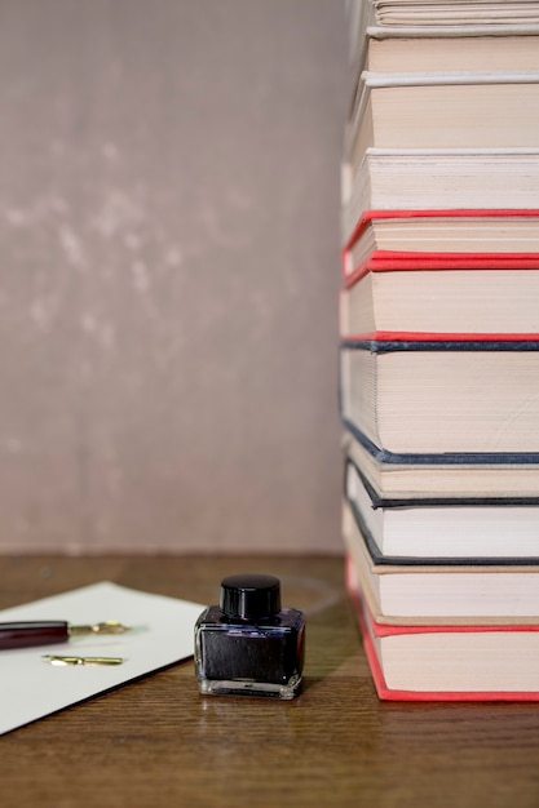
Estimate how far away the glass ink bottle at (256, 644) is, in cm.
56.2
